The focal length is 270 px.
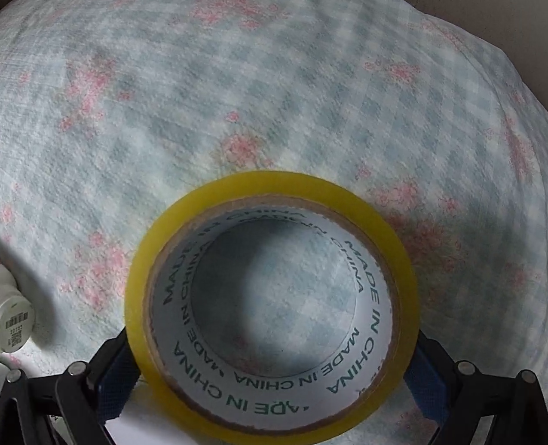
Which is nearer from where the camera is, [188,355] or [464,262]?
[188,355]

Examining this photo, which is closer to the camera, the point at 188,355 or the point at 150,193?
the point at 188,355

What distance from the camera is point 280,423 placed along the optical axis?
0.07m

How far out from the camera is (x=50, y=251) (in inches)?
4.07

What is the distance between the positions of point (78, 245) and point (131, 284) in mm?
66

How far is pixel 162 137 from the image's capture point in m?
0.11

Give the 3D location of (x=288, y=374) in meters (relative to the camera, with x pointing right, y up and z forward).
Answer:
(0.007, -0.066, 0.102)

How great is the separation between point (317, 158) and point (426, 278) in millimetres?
74

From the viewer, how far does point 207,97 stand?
0.11 metres

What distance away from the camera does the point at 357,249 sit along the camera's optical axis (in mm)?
76

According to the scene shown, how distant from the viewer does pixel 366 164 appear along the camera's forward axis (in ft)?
0.36

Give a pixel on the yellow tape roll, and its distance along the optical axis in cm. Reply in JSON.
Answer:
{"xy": [269, 312], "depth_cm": 10.4}

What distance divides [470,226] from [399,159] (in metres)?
0.05

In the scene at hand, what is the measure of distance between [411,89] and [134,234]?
0.16 meters

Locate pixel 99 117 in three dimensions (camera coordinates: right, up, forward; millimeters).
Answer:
(-90, 56, 108)

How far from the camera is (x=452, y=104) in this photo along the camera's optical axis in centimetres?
11.4

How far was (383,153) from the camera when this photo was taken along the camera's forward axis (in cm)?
11.0
